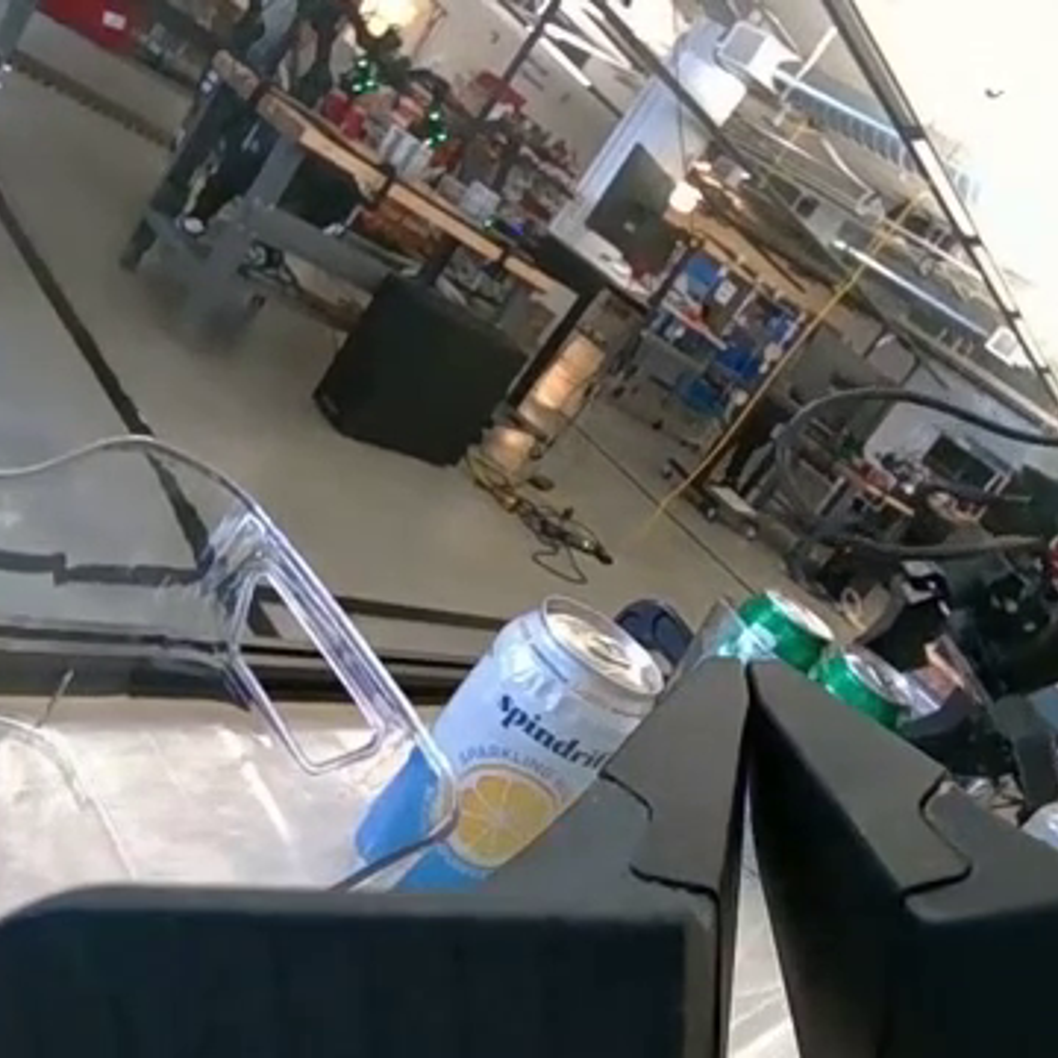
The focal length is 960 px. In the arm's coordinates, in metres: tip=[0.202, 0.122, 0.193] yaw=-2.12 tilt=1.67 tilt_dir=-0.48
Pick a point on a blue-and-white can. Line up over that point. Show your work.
Blue-and-white can: at (524, 745)
Going straight down, the gripper lands: below the picture
Error right in the picture ≈ 0.008 m
Error up in the picture ≈ 0.203 m
Picture right, in the arm's axes = (cos(yaw), sin(yaw)) = (cos(-2.12), sin(-2.12)) = (-0.522, -0.853)
Picture up, in the arm's axes = (-sin(yaw), cos(yaw)) = (0.853, -0.522)
Move = error right · picture right + error up · picture up = 0.008 · (-0.522, -0.853) + 0.203 · (0.853, -0.522) = (0.169, -0.113) m
Goal = tip + move = (0.202, 0.122) + (0.169, -0.113) = (0.371, 0.009) m
Length of the move = √(0.169² + (-0.113)²) = 0.203 m
Lined up already (within 0.02 m)? 0.203 ≥ 0.02, so no
